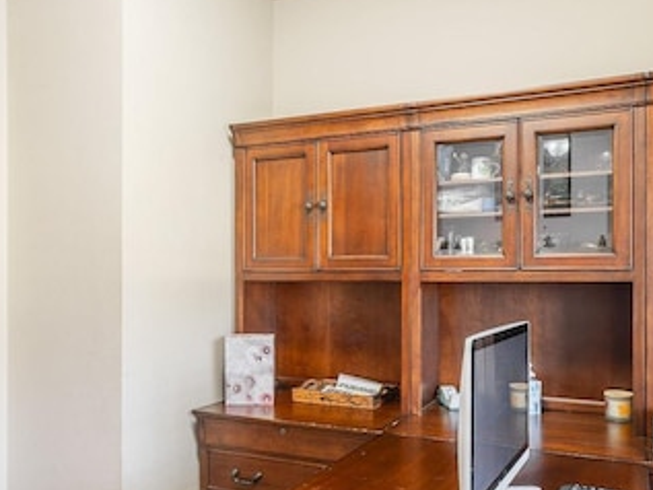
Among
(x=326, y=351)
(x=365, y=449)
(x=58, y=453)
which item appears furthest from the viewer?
(x=326, y=351)

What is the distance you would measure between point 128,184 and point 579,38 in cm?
201

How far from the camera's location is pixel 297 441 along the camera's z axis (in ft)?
7.99

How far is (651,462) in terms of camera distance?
1.88 meters

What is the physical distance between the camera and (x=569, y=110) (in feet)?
7.54

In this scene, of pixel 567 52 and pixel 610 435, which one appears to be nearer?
pixel 610 435

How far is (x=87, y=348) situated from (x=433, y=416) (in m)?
1.43

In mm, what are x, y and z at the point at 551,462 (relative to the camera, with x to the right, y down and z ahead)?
(734, 710, 1928)

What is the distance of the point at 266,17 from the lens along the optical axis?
3335 mm

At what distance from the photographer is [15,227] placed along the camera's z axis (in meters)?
2.66

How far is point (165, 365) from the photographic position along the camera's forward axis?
2.56m

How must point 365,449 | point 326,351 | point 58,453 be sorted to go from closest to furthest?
point 365,449
point 58,453
point 326,351

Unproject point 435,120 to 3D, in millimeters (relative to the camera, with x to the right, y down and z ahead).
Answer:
(456, -511, 2540)

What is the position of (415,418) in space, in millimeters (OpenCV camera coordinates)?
(367, 718, 2462)

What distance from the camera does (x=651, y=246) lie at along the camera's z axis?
214 cm

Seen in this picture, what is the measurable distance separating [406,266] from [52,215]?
148 cm

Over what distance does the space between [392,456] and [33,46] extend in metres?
2.19

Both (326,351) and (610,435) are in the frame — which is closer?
(610,435)

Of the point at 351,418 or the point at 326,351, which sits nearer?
the point at 351,418

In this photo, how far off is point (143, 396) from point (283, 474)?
65 cm

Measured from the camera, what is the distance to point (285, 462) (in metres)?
2.45

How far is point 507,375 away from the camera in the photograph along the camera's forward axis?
61.1 inches

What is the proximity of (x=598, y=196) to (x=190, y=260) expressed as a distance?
1.70 meters
